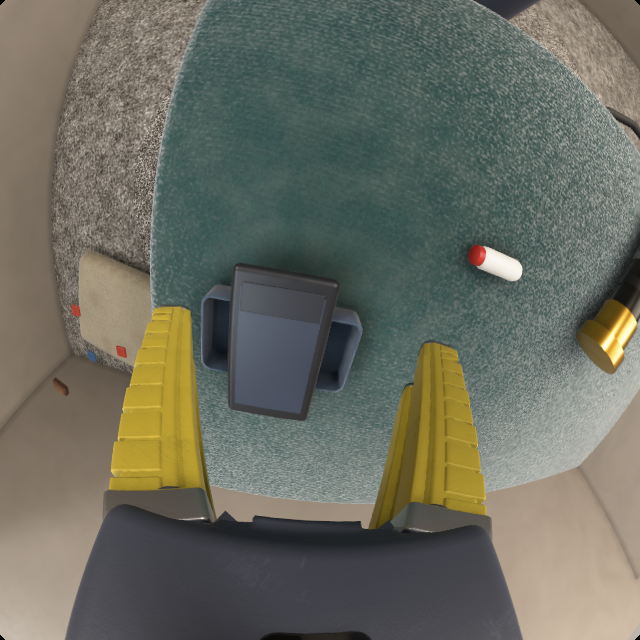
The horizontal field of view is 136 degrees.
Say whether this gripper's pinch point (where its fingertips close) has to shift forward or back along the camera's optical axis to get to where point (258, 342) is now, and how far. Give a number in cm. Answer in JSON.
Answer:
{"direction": "forward", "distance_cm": 10.4}

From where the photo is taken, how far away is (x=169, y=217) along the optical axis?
0.775ft

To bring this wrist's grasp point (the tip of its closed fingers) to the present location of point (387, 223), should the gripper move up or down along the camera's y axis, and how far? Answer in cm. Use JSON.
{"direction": "up", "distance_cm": 11.5}

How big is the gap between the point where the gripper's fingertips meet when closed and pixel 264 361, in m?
0.124

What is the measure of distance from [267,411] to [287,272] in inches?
6.38

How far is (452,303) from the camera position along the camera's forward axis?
287 mm

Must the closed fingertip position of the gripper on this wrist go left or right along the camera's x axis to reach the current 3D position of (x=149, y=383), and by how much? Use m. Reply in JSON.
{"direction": "left", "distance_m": 0.047}

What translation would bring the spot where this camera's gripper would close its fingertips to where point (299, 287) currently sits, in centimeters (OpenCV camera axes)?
(-0.9, -4.8, 8.1)

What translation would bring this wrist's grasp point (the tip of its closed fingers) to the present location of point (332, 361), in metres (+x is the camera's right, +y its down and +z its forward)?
(0.023, 0.028, 0.170)

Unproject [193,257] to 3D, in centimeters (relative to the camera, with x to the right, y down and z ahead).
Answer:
(-13.3, -6.5, 25.7)

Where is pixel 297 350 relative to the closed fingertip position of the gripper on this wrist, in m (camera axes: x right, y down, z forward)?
(-0.013, 0.008, 0.108)

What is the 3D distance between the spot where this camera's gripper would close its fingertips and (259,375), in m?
0.137

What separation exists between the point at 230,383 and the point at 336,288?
152mm

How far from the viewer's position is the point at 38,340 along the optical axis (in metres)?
0.865

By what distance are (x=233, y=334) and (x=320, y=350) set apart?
0.084 meters

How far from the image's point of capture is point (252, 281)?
223mm

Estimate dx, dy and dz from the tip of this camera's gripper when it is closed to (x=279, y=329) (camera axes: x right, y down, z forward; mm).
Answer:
(-28, -12, 98)

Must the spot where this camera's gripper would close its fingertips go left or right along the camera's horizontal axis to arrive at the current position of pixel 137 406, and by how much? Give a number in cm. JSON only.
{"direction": "left", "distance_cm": 4.5}

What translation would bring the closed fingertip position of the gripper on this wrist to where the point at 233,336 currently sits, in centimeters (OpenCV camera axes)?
(-7.3, -0.5, 10.1)

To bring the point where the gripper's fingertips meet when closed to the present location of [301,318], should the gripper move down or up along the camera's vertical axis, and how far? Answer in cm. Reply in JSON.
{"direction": "up", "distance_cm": 2.2}
